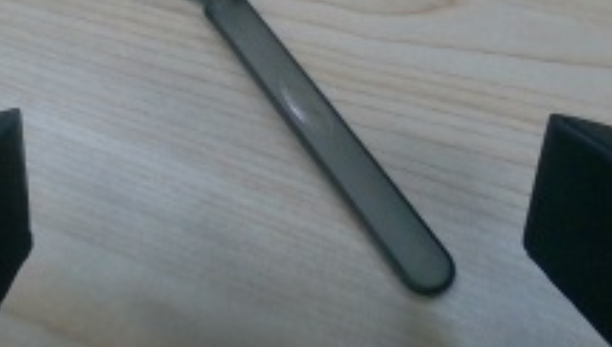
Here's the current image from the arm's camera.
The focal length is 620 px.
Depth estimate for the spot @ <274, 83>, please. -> It's about 14.5 centimeters away.
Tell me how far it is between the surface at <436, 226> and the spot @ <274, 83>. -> Around 4.8 centimeters.
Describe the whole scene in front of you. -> A long, slim, dark grey-green object that looks like a handle lies diagonally on a pale surface with wood grain. Its upper part runs out of view at the top of the photo. My two black gripper jaws are visible at the left and right edges.
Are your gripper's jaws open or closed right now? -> Open, with nothing held.
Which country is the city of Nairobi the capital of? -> Nairobi is the capital of Kenya.
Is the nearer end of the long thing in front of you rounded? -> Yes, its nearer end is rounded.
